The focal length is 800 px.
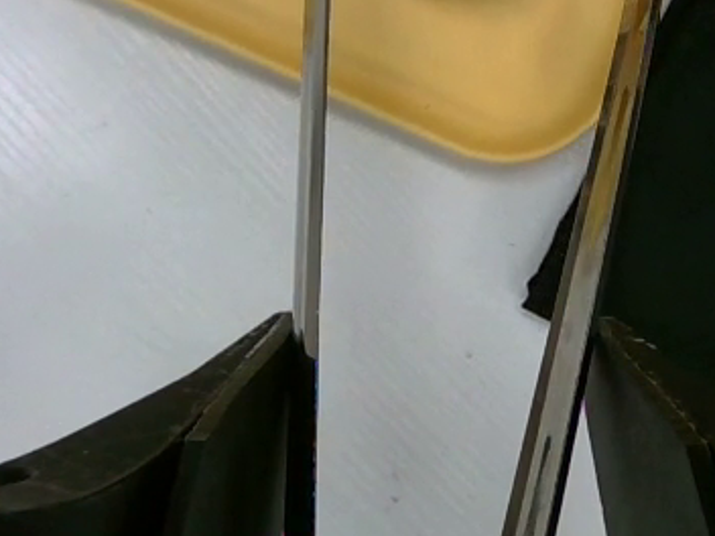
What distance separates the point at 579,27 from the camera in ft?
0.738

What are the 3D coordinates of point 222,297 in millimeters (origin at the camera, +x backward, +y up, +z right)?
(-255, -9, -41)

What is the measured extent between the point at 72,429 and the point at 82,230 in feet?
0.213

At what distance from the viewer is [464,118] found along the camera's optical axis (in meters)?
0.234

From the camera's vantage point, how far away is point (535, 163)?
236mm

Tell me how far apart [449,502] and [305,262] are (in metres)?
0.091

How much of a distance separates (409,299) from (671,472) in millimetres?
164

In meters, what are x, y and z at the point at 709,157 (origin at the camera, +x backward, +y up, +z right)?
(-0.224, 0.032, 0.104)

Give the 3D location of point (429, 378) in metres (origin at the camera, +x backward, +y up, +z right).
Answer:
(-0.254, -0.035, 0.023)

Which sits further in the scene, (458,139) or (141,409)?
(458,139)

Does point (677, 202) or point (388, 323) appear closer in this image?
point (677, 202)

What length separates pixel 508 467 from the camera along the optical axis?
258mm

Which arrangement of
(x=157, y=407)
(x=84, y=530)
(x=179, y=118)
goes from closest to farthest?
(x=84, y=530) → (x=157, y=407) → (x=179, y=118)

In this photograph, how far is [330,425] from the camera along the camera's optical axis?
261 mm

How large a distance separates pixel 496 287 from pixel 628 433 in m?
0.137

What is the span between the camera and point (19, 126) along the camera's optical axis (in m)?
0.249

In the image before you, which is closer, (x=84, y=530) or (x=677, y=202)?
(x=84, y=530)

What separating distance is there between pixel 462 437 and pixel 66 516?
204 mm

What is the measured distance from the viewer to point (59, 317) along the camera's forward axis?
0.261 m

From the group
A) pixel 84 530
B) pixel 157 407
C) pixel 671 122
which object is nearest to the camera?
pixel 84 530

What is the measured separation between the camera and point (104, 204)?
0.252 metres

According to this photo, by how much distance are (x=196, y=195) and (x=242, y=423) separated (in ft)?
0.485

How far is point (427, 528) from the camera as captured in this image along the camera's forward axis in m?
0.265
